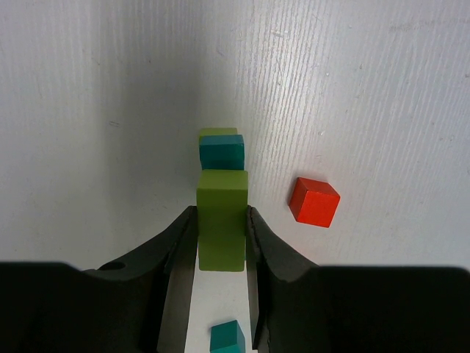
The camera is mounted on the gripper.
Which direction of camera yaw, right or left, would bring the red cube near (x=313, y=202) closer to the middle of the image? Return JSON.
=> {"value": "right"}
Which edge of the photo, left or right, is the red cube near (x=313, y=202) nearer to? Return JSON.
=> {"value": "right"}
